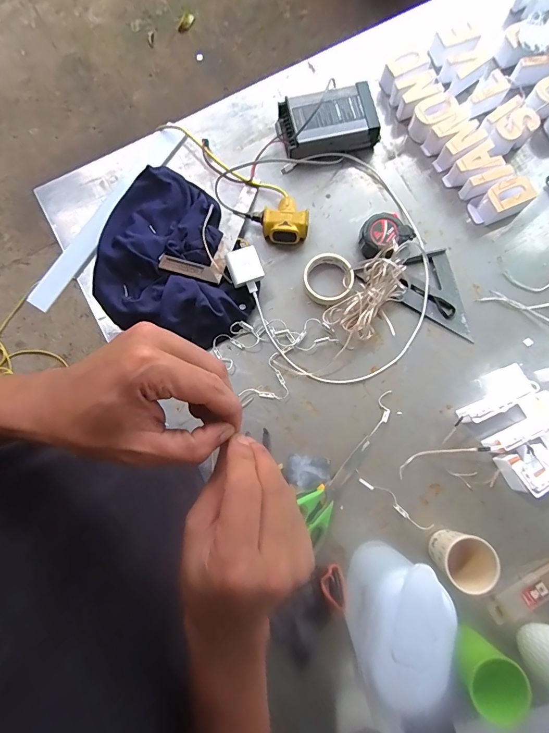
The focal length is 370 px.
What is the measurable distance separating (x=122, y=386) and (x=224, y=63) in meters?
2.185

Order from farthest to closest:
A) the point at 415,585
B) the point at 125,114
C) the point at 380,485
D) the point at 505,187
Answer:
the point at 125,114
the point at 505,187
the point at 380,485
the point at 415,585

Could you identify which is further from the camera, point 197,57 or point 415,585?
point 197,57

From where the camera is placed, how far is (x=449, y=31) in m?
0.756

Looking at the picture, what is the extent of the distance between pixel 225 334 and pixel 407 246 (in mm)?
362

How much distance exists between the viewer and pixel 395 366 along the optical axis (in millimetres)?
661

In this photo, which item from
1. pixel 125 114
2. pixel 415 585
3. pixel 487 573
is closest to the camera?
pixel 415 585

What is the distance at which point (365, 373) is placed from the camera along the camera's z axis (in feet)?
2.167

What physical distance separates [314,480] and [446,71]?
84.4 cm

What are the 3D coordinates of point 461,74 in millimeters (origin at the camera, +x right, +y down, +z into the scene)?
(376, -585, 751)

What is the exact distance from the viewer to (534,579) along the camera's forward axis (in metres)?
0.579

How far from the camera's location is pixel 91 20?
1.844 m

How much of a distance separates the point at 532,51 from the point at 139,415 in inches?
40.27

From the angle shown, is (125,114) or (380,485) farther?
(125,114)

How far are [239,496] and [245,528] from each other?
0.017 metres

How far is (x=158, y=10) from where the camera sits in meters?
1.832

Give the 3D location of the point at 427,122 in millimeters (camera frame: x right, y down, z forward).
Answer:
(297, -474, 726)

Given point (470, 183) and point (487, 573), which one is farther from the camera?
point (470, 183)

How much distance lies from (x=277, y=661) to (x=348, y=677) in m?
0.119

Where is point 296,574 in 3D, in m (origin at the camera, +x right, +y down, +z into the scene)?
(0.012, 0.116, 0.209)

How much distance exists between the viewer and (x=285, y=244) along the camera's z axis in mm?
719

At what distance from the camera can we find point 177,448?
22.4 cm

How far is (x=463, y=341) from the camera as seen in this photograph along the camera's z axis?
66.5cm
